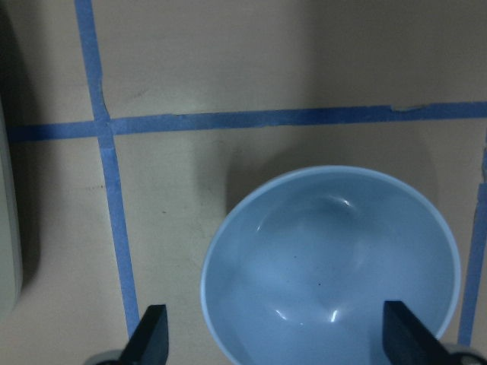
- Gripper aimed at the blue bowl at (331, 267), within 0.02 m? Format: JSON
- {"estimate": false}
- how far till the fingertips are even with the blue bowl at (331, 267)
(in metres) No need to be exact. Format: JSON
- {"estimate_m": 0.08}
